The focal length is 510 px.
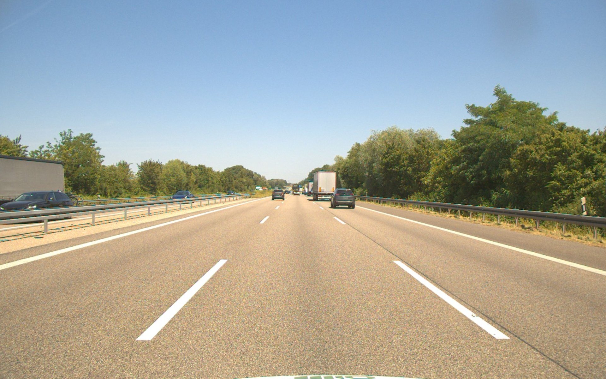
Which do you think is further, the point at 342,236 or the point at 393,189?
the point at 393,189

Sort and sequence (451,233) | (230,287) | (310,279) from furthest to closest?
(451,233) → (310,279) → (230,287)

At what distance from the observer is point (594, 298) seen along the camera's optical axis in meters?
7.46

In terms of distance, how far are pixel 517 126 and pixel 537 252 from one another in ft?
63.6

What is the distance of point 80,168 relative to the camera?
7394 centimetres

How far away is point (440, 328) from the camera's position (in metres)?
5.78

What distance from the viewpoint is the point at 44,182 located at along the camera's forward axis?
40.0 meters

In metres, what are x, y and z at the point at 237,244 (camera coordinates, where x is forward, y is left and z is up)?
(14.00, 1.94, -1.53)

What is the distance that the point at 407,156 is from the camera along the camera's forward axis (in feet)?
197

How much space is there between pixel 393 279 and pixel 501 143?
2720cm

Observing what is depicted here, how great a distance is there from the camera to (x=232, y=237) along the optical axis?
16.2 metres

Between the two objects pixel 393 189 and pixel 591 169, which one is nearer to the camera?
pixel 591 169

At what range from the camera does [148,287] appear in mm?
7872

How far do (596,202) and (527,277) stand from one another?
1607 centimetres

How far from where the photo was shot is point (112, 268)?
959 cm

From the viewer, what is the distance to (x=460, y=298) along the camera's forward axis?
24.1 feet

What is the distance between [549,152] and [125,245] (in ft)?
75.2

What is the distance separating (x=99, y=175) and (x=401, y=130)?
146 feet

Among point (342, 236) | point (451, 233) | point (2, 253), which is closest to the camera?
point (2, 253)

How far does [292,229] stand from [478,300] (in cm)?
1258

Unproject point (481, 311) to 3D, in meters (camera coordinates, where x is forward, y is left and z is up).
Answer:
(6.50, -2.22, -1.51)

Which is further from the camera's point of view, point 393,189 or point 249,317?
point 393,189

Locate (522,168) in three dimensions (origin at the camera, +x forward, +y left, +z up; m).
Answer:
(30.59, -12.88, 1.01)
